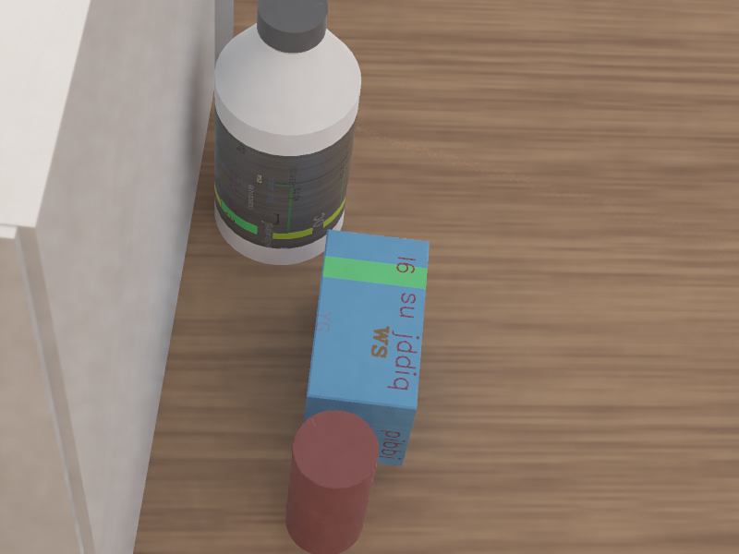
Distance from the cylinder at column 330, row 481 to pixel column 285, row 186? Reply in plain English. Best guess: 152 mm.
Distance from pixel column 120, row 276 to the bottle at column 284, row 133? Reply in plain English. Best guess: 160 mm.
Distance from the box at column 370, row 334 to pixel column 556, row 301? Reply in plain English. Best guess: 130 mm.
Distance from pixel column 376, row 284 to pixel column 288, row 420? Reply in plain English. Best guess: 80 mm.
